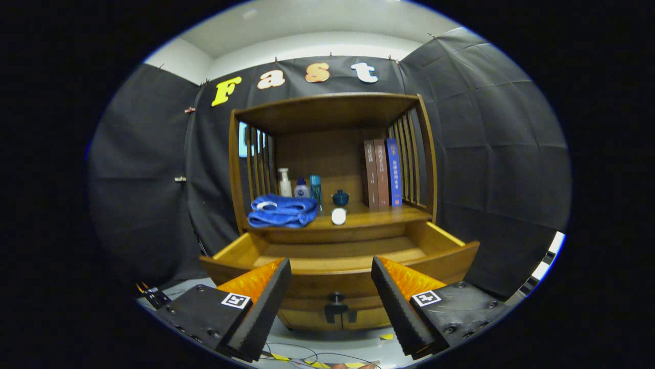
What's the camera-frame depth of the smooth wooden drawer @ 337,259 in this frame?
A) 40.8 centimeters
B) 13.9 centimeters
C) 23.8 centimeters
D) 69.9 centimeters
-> A)
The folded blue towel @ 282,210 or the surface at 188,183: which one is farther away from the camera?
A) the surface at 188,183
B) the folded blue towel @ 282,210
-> A)
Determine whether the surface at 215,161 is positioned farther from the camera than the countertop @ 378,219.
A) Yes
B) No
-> A)
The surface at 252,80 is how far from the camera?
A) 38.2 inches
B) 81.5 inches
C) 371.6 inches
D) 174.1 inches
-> A)
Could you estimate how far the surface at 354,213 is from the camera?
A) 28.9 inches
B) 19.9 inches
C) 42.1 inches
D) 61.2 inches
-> B)
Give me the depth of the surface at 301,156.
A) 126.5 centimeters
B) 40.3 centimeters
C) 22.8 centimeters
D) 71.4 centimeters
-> D)
